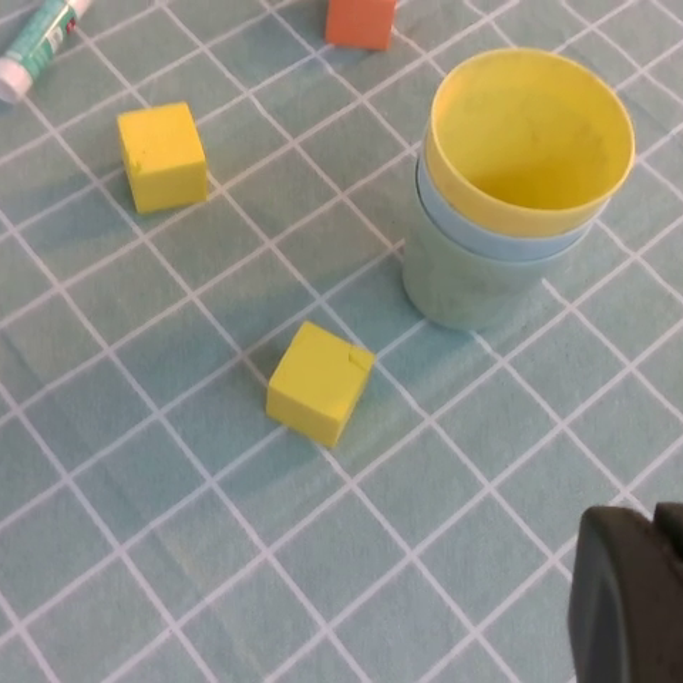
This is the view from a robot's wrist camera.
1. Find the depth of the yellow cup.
roughly 36.6 cm
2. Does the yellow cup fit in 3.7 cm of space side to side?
no
